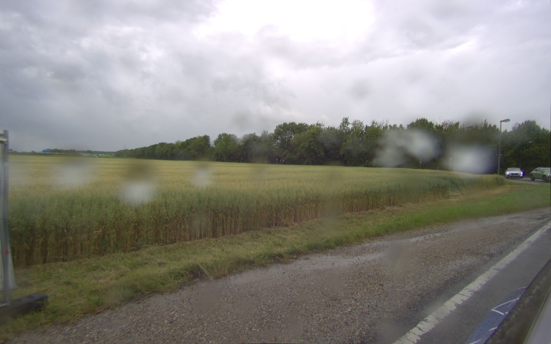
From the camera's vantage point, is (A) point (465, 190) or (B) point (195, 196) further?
(A) point (465, 190)

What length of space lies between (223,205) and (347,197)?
555cm

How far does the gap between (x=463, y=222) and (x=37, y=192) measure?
1094cm

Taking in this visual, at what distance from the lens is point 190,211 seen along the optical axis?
6727mm

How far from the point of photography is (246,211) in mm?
8019

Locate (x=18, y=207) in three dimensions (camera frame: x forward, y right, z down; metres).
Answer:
(4.96, -4.41, 0.66)

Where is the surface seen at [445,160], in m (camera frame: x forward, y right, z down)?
(59.70, 36.34, -1.63)

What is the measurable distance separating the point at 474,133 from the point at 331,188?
202 ft

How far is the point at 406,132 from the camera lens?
225ft

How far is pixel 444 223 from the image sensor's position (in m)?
7.98

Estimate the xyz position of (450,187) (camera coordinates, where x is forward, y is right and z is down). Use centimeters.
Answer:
(1896, 1189, 117)

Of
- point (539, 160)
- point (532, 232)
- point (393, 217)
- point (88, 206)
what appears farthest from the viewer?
point (539, 160)

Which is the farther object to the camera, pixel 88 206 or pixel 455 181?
pixel 455 181

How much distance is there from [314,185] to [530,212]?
7760 mm

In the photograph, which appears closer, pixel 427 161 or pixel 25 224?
pixel 25 224

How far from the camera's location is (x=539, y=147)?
172 ft

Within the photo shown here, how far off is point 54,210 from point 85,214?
0.49 metres

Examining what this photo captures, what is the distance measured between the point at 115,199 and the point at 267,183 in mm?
5722

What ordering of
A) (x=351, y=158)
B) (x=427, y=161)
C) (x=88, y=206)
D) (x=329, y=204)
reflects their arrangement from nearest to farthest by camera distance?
1. (x=88, y=206)
2. (x=329, y=204)
3. (x=427, y=161)
4. (x=351, y=158)

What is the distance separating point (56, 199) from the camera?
5.60 meters

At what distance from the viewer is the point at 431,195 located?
49.1ft

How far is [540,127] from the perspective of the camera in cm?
5478

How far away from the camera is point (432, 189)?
611 inches
